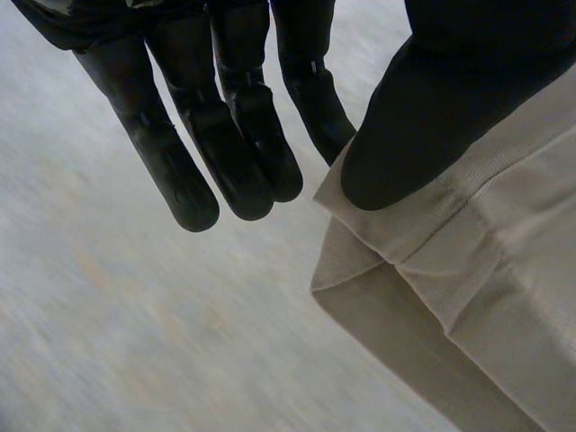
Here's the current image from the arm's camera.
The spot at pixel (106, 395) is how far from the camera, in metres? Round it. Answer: Depth: 0.51 metres.
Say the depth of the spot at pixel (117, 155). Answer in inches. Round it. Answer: Roughly 24 inches.
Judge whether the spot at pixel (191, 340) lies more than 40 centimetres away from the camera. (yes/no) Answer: Yes
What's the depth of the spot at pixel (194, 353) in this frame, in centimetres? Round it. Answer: About 53 centimetres.
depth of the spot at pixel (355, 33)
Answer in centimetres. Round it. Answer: Roughly 70 centimetres.
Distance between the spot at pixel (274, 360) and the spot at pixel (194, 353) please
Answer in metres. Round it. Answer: ~0.12 metres
